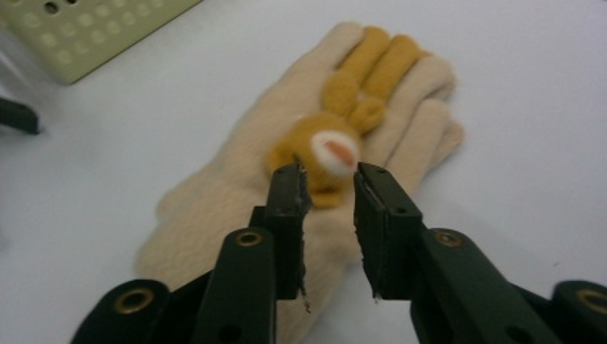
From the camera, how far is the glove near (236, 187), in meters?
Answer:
About 0.151 meters.
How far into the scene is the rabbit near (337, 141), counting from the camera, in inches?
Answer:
Close to 5.6 inches.
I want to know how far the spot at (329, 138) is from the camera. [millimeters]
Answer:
Close to 144 millimeters.
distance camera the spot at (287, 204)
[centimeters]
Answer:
7.9 centimeters or so.
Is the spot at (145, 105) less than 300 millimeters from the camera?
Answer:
yep
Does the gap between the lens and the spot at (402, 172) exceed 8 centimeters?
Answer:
yep
